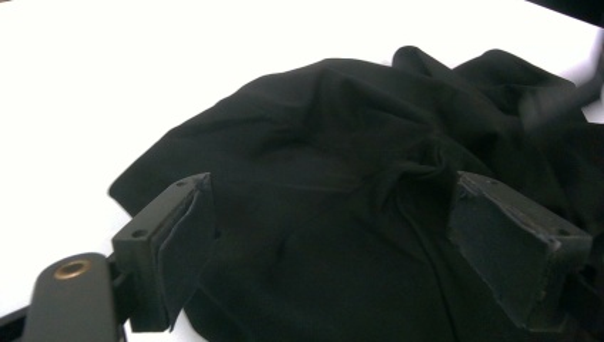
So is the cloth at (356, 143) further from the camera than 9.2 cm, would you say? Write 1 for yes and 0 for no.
1
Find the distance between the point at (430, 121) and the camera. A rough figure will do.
21 cm
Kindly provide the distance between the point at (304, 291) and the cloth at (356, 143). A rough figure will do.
10 cm
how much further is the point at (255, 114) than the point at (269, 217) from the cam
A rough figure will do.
4 cm
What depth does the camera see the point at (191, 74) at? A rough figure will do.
23 cm
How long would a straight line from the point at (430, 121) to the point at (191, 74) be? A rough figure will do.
18 cm
